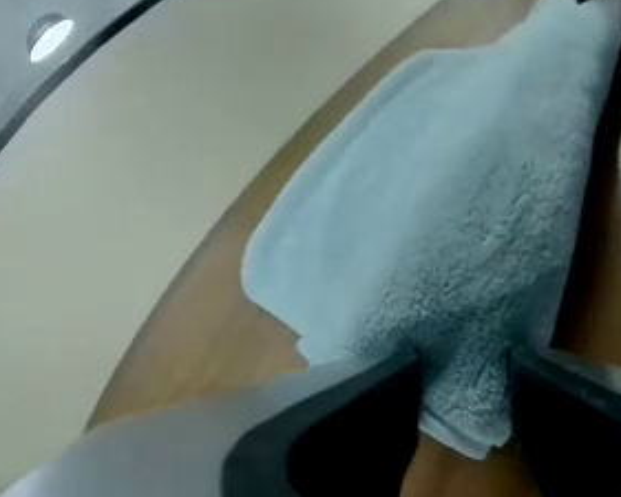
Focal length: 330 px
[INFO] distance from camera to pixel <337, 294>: 0.20 metres
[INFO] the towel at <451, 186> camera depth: 0.12 metres
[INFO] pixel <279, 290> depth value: 0.26 metres
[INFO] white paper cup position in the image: not visible
